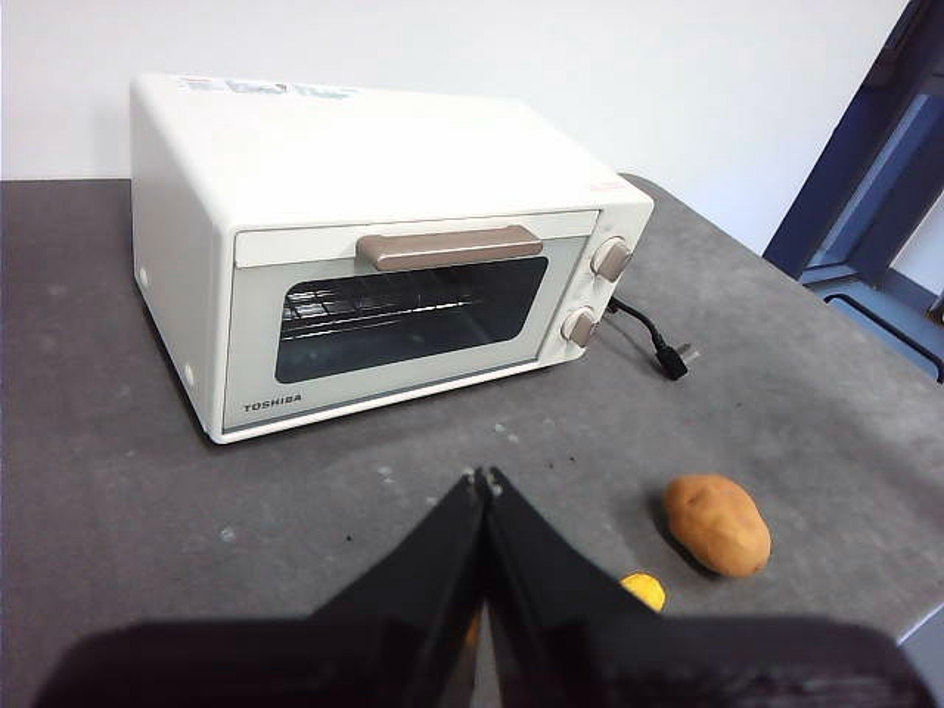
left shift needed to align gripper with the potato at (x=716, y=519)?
no
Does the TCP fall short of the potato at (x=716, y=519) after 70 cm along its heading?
no
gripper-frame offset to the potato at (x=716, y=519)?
17.7 cm right, then 22.7 cm down, then 33.1 cm forward
